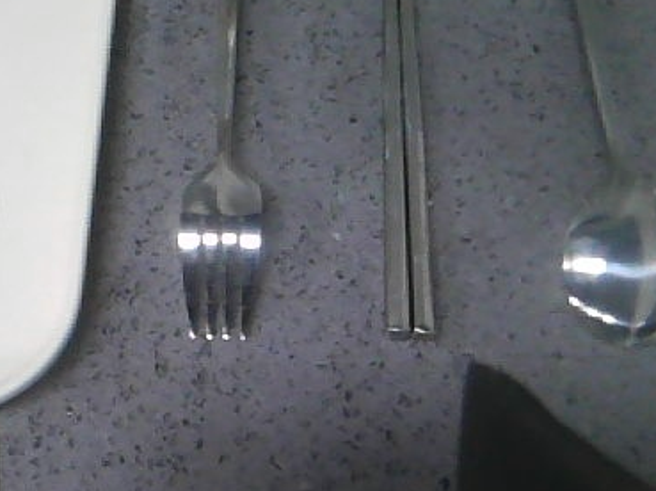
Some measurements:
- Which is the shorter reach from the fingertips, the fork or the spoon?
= fork
